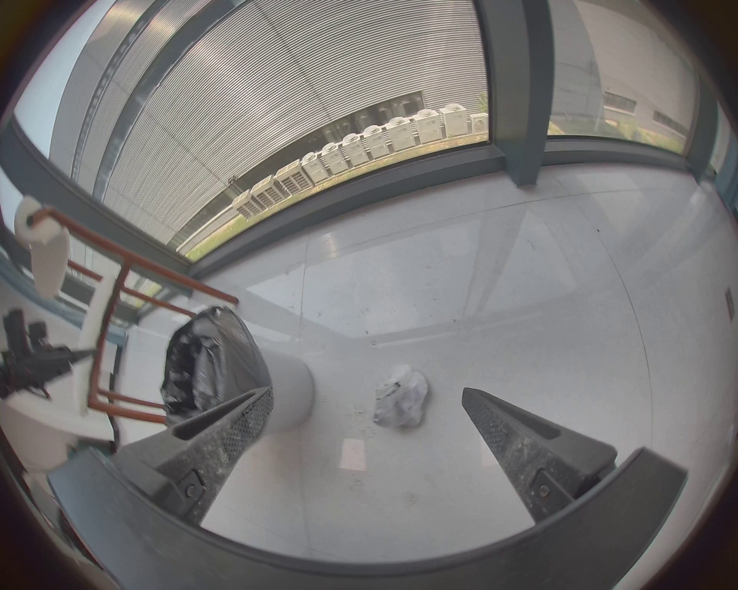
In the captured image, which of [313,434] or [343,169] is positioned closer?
[313,434]

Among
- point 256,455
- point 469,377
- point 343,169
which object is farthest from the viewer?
point 343,169

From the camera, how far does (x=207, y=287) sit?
53.5 centimetres

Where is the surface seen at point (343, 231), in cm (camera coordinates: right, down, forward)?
(-7.3, -19.0, 56.9)

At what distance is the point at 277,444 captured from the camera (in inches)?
15.32

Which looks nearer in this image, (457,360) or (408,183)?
(457,360)

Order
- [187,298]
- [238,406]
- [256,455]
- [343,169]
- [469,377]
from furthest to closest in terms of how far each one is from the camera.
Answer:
[187,298]
[343,169]
[256,455]
[469,377]
[238,406]

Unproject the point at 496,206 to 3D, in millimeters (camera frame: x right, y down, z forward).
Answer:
(320, -222, 421)

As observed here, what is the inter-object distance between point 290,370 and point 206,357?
0.557ft

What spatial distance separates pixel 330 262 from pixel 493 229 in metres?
0.42

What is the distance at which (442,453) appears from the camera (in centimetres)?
28.2

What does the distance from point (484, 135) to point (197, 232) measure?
3.638ft

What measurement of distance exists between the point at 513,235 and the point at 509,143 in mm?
262

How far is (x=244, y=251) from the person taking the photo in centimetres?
70.0

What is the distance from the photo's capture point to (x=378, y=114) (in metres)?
0.40

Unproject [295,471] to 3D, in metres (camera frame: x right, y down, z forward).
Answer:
(-0.169, 0.402, 0.350)

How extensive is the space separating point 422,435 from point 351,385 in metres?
0.17

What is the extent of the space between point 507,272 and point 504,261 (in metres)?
0.03

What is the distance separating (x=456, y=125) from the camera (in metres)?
0.41

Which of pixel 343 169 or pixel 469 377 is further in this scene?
pixel 343 169

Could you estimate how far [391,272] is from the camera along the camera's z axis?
46.0 cm

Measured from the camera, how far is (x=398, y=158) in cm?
51.1

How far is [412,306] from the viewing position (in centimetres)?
41.0
